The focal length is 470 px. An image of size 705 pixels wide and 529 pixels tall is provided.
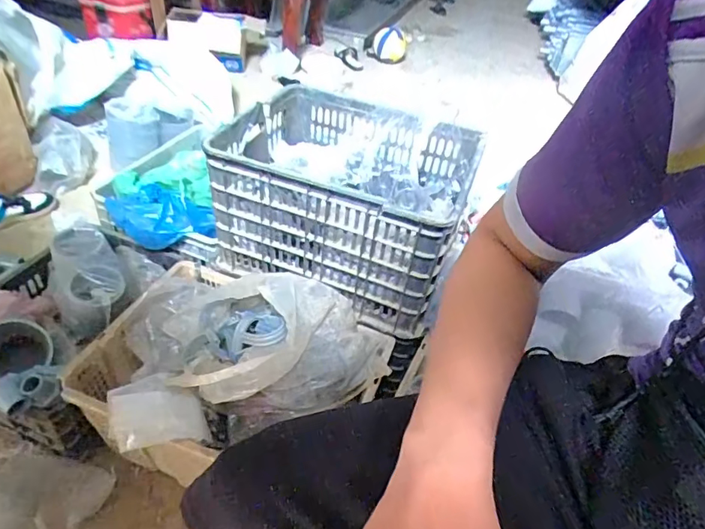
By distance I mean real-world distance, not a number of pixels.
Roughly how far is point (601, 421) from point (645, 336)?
0.435 m

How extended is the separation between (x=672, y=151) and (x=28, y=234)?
1.464m

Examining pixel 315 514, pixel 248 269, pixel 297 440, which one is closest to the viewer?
pixel 315 514

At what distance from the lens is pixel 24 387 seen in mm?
759

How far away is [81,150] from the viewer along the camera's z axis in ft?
5.090

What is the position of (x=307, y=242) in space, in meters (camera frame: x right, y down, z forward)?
(-0.081, -0.040, 0.841)

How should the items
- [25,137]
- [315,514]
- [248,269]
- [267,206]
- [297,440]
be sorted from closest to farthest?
1. [315,514]
2. [297,440]
3. [267,206]
4. [248,269]
5. [25,137]

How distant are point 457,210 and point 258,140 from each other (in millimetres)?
452

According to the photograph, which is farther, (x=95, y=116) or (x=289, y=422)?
(x=95, y=116)

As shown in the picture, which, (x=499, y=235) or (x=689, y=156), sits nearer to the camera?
(x=689, y=156)

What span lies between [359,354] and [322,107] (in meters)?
0.579

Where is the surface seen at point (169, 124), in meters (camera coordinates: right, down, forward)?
(-0.586, -0.448, 1.503)

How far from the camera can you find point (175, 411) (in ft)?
2.376

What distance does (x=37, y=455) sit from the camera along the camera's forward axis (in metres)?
0.883

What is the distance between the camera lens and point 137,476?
89.2 cm

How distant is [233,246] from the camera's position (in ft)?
2.991

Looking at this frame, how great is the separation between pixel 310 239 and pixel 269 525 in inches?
19.93

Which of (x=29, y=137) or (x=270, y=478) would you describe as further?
(x=29, y=137)

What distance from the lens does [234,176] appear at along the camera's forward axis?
79.2 centimetres

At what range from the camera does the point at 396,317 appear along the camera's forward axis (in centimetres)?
86.2

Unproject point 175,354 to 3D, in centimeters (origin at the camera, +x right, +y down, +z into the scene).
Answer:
(-32.2, 16.4, 85.8)

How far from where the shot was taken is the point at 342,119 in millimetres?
1045

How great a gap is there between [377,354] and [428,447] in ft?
1.883
